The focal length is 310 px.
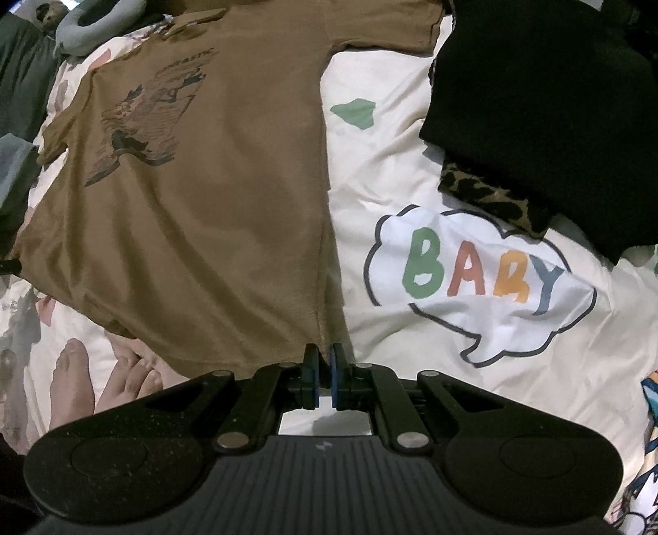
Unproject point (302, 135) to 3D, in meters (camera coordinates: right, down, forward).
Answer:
(-0.024, -0.135, 0.262)

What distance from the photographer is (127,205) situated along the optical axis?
283 mm

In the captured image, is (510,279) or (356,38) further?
(356,38)

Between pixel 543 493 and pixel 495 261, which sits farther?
pixel 495 261

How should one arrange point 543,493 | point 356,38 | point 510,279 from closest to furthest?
1. point 543,493
2. point 510,279
3. point 356,38

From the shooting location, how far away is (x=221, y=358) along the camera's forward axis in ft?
0.683

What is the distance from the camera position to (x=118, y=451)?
0.143 ft

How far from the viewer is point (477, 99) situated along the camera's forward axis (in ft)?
0.600

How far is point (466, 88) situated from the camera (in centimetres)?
18.3

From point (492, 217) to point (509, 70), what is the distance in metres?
0.121

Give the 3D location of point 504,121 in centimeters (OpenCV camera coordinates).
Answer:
(13.2, -11.9, 17.9)

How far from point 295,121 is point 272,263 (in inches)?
6.07

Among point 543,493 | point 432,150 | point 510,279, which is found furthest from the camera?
point 432,150

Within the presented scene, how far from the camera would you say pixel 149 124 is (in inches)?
12.98

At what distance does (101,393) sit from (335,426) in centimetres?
25.3

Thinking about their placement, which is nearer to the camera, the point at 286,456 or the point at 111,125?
the point at 286,456

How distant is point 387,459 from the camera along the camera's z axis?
0.167ft

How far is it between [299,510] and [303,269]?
0.181 meters

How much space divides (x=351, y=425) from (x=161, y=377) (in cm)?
17.2

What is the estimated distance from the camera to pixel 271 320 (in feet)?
0.679

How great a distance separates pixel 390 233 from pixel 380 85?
0.600 feet

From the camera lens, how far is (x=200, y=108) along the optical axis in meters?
0.314

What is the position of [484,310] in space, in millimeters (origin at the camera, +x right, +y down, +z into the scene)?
(110, 21, 197)
